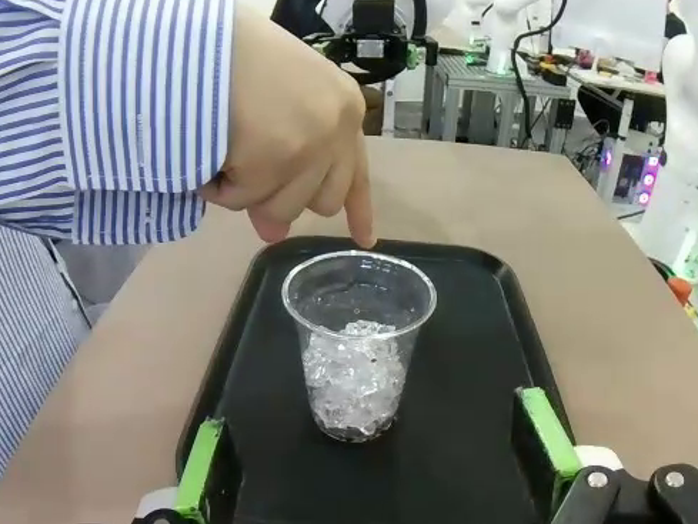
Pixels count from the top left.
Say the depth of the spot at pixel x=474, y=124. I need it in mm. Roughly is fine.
2761 mm from the camera.
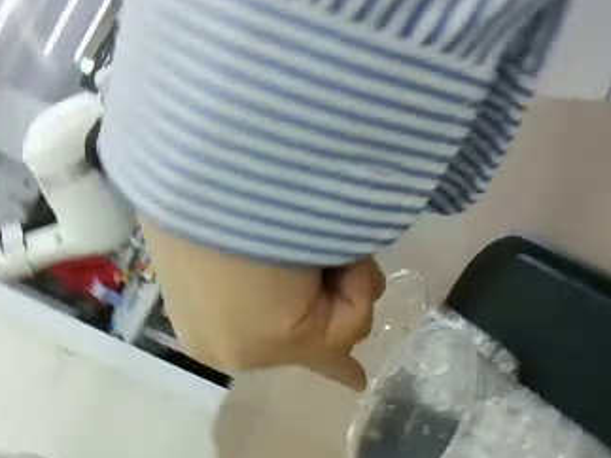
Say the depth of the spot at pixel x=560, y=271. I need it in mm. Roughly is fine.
506 mm from the camera.
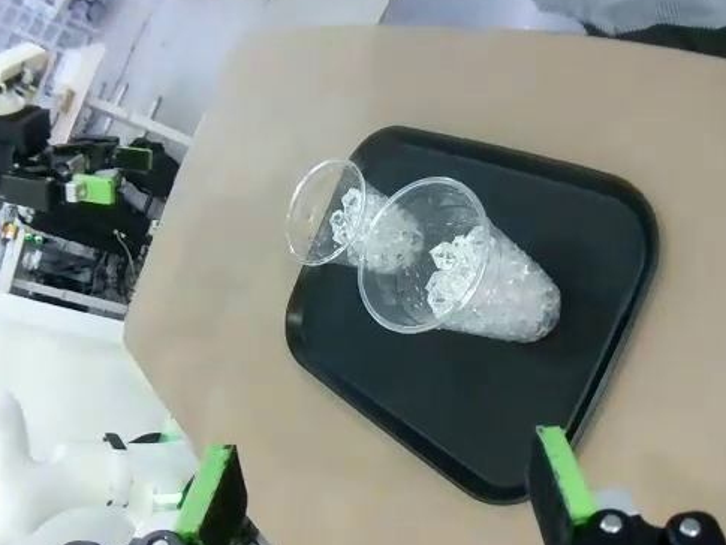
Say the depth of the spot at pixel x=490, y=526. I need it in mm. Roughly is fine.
388 mm from the camera.
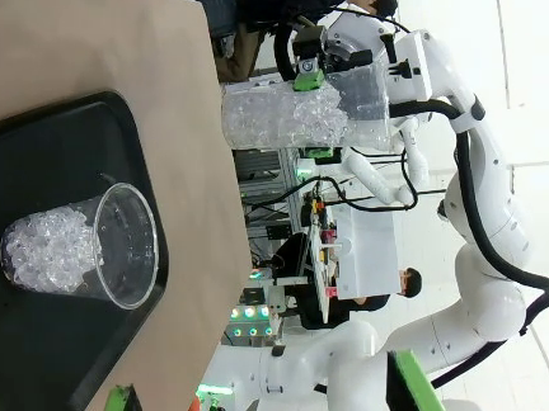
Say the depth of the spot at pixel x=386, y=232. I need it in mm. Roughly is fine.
2715 mm from the camera.
